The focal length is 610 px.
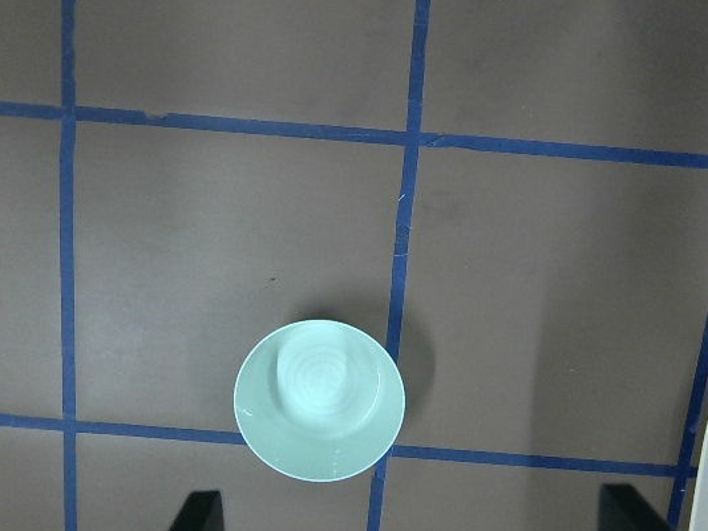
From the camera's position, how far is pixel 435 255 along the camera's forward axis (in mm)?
451

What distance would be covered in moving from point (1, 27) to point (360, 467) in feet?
1.31

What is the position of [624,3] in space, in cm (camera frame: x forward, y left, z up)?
(41.7, -18.5, 17.9)

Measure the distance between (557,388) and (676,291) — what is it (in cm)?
11.4

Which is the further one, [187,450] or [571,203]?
[187,450]

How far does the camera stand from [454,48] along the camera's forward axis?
42.6 cm

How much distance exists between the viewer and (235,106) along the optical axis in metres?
0.44

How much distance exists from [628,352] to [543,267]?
94 millimetres

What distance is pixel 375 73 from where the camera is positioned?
430 millimetres

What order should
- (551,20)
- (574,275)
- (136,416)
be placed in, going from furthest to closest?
(136,416) → (574,275) → (551,20)

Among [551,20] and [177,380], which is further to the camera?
[177,380]

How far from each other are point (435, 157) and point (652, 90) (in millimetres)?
158

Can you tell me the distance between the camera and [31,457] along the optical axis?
1.605 feet

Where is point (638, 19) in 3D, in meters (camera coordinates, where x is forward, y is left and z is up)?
(0.419, -0.195, 0.169)

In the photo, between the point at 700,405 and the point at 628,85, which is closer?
the point at 628,85

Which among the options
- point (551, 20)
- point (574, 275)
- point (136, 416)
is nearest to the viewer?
point (551, 20)

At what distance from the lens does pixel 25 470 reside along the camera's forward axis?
49.1 cm

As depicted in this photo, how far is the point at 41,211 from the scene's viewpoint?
45.5cm

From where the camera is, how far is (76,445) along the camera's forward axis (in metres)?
0.49

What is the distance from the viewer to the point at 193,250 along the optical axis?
1.497 feet

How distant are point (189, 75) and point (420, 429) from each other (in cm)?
31.3

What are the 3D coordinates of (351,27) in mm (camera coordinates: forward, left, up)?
(425, 2, 164)

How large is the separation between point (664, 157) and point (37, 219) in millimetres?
457
